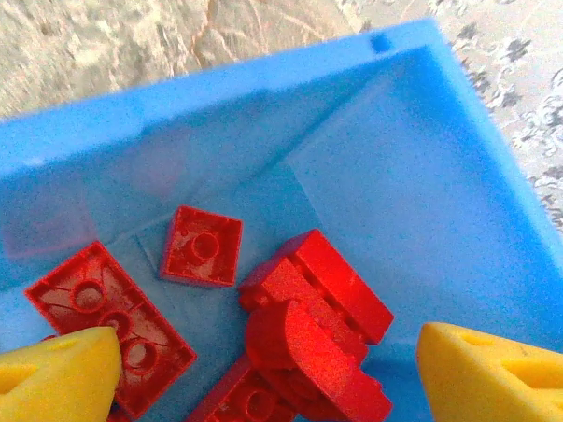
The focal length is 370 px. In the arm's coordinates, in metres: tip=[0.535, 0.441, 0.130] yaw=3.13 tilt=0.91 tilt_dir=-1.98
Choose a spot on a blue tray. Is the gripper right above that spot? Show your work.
Blue tray: pixel (414, 168)
Spot straight below the gripper: (195, 345)
Gap right in the picture ≈ 0.076 m
Gap up in the picture ≈ 0.071 m
Picture right, in the arm's axes = (cos(yaw), sin(yaw)) = (cos(3.13), sin(3.13)) = (-1.000, 0.012)
Picture up, in the arm's axes = (-sin(yaw), cos(yaw)) = (-0.012, -1.000)
Move = gap right * picture right + gap up * picture up = 0.076 * (-1.000, 0.012) + 0.071 * (-0.012, -1.000) = (-0.077, -0.070) m
Goal = tip + move = (0.535, 0.441) + (-0.077, -0.070) = (0.458, 0.371) m
Length of the move = sqrt((-0.077)^2 + (-0.070)^2) = 0.104 m
Lined up (within 0.02 m)? 0.104 >= 0.02, so no
